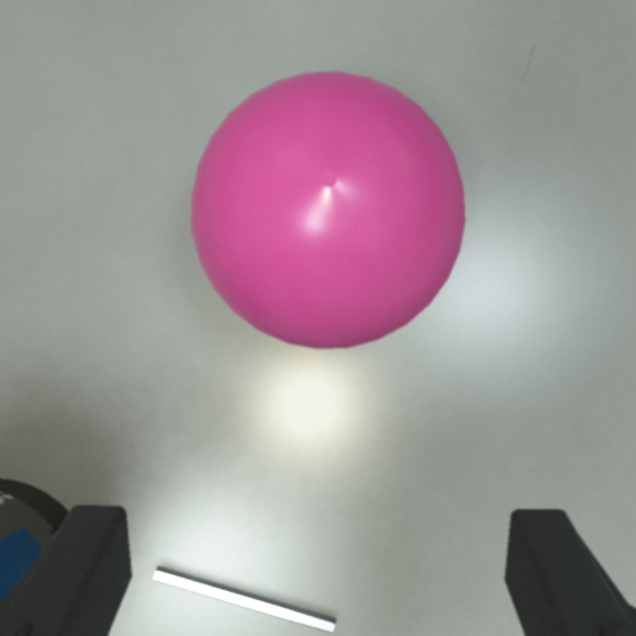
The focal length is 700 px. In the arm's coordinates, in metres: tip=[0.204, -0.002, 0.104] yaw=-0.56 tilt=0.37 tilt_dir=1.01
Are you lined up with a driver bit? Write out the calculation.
Driver bit: pixel (245, 599)
Going straight down, the gripper lands at: (320, 477)
Gap right in the image ≈ -0.021 m
Gap up in the image ≈ -0.033 m
Image right, in the arm's axes = (cos(yaw), sin(yaw)) = (cos(-0.56), sin(-0.56)) = (0.847, -0.531)
Image up, in the arm's axes = (-sin(yaw), cos(yaw)) = (0.531, 0.847)
Move = gap right × image right + gap up × image up = -0.021 × (0.847, -0.531) + (-0.033) × (0.531, 0.847) = (-0.035, -0.017) m
Target = tip + move = (0.204, -0.002) + (-0.035, -0.017) = (0.169, -0.019) m
Distance to move = √((-0.035)² + (-0.017)²) = 0.039 m
Lined up (within 0.02 m)? 0.039 ≥ 0.02, so no
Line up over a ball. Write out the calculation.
Ball: pixel (327, 210)
Going straight down, the gripper lands at: (320, 477)
Gap right in the image ≈ 0.002 m
Gap up in the image ≈ 0.063 m
Image right, in the arm's axes = (cos(yaw), sin(yaw)) = (cos(-0.56), sin(-0.56)) = (0.847, -0.531)
Image up, in the arm's axes = (-sin(yaw), cos(yaw)) = (0.531, 0.847)
Move = gap right × image right + gap up × image up = 0.002 × (0.847, -0.531) + 0.063 × (0.531, 0.847) = (0.035, 0.052) m
Target = tip + move = (0.204, -0.002) + (0.035, 0.052) = (0.239, 0.050) m
Distance to move = √(0.035² + 0.052²) = 0.063 m
Lined up already (within 0.02 m)? 0.063 ≥ 0.02, so no
